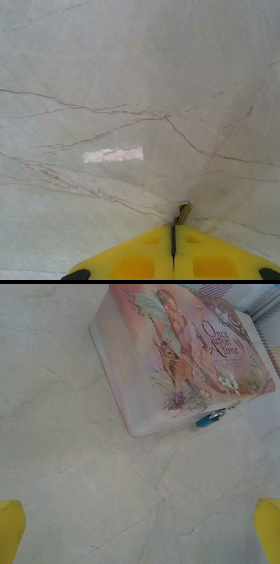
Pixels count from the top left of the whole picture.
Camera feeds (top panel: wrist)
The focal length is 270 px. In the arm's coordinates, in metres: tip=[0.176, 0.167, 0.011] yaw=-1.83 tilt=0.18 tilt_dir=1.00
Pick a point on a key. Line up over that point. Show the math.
Key: pixel (184, 213)
Spot straight below the gripper: (175, 231)
Gap right in the image ≈ 0.004 m
Gap up in the image ≈ 0.009 m
Image right, in the arm's axes = (cos(yaw), sin(yaw)) = (cos(-1.83), sin(-1.83)) = (-0.256, -0.967)
Image up, in the arm's axes = (-sin(yaw), cos(yaw)) = (0.967, -0.256)
Move = gap right × image right + gap up × image up = 0.004 × (-0.256, -0.967) + 0.009 × (0.967, -0.256) = (0.008, -0.006) m
Target = tip + move = (0.176, 0.167) + (0.008, -0.006) = (0.184, 0.161) m
Distance to move = √(0.008² + (-0.006)²) = 0.010 m
Lined up before the move (within 0.02 m)? 0.010 < 0.02, so yes
